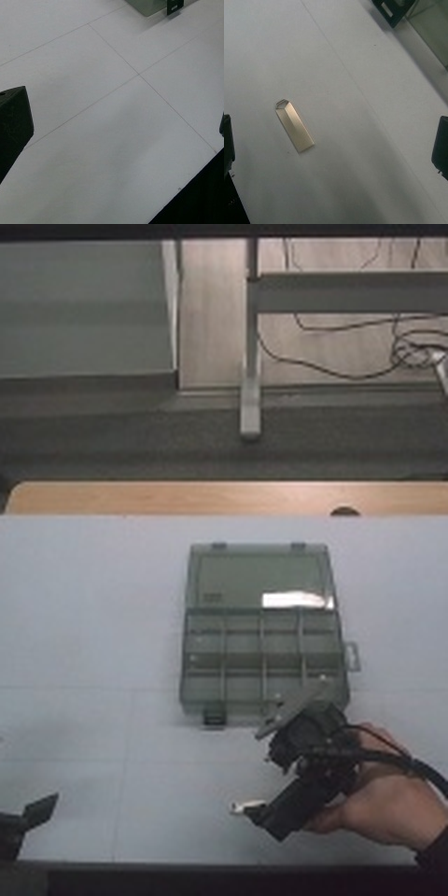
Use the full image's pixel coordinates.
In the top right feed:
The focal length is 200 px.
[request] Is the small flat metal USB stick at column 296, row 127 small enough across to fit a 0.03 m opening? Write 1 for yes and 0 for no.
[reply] 1
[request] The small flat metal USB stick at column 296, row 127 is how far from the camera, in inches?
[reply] Looks like 5.6 in.
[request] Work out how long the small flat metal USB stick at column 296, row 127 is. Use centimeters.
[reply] I'd say 4.0 cm.
